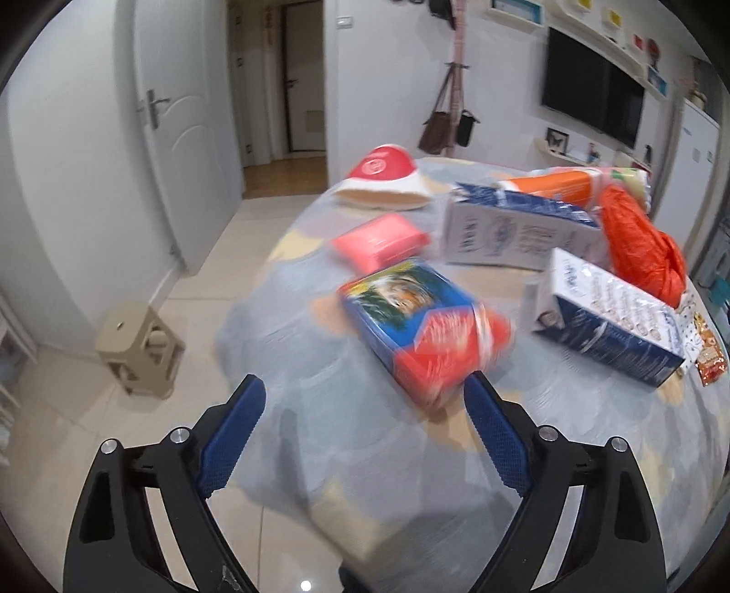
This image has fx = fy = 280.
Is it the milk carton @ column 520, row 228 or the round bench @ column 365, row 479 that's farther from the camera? the milk carton
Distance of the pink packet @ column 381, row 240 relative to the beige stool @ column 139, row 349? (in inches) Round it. 37 in
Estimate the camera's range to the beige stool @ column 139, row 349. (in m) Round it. 0.70 m
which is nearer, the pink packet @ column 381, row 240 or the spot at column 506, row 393 the spot at column 506, row 393
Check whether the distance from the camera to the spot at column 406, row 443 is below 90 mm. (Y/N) N
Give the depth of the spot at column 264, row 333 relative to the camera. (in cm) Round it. 17 cm
